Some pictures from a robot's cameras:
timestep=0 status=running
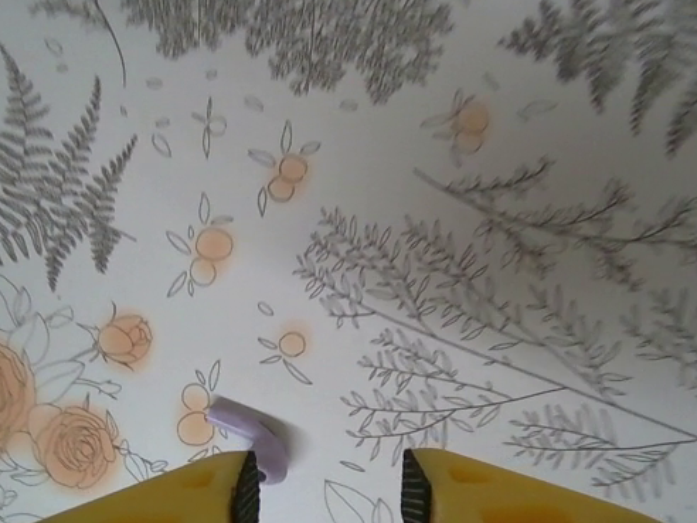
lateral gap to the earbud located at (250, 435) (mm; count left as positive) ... 25
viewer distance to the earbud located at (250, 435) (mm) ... 179
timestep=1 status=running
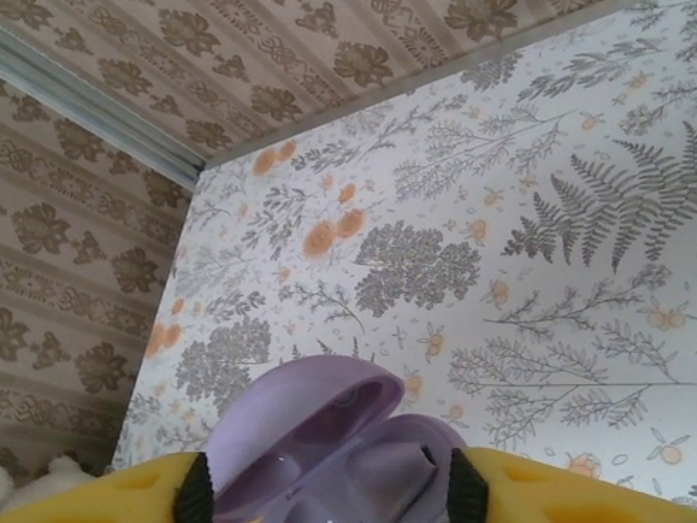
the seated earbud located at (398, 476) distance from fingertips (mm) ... 15
